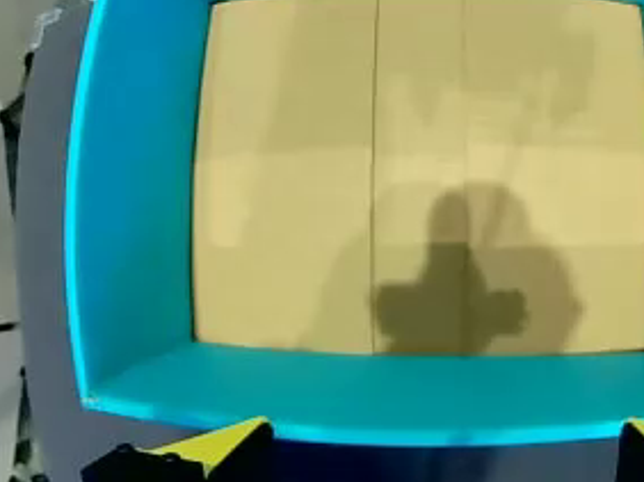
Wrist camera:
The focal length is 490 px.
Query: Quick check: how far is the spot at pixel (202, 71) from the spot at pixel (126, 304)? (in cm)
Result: about 19.6 cm
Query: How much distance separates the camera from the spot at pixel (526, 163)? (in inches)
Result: about 12.3 in
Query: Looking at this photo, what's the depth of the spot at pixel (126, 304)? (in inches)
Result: about 11.5 in
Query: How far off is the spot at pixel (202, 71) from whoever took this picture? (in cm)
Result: about 37.6 cm
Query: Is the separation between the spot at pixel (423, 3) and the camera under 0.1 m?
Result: no
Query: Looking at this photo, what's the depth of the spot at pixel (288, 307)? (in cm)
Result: about 35.5 cm
